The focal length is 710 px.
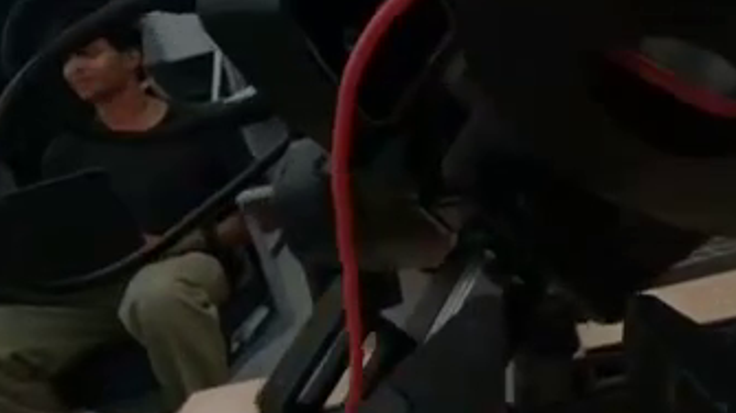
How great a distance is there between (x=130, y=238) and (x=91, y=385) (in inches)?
15.32

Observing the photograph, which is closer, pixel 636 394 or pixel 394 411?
pixel 394 411

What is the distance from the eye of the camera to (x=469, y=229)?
0.164 m

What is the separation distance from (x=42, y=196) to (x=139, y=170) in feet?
1.019

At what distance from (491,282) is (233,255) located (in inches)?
68.28

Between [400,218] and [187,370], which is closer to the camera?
[400,218]

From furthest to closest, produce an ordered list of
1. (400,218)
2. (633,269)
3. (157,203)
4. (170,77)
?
(170,77) → (157,203) → (400,218) → (633,269)

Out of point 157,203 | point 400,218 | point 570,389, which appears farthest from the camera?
point 157,203

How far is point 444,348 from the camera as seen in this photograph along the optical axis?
0.278 ft

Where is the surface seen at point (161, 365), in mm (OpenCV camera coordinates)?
(-394, 313, 1490)

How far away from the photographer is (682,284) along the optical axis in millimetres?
642

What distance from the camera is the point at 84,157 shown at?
6.243ft

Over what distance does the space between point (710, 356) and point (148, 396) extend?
1.716m

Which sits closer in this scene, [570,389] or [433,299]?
[433,299]

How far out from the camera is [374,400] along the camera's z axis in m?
0.072

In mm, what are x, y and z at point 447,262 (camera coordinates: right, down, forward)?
(19, 13, 168)

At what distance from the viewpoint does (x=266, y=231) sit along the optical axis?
1906 millimetres

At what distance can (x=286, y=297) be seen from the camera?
1949 millimetres

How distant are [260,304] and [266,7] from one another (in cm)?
177.7

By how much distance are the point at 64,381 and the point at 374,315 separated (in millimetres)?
1722

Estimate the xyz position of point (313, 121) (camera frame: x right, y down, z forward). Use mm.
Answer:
(-13, -22, 190)

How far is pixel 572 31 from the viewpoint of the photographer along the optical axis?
9.1 cm

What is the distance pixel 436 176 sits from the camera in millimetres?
174
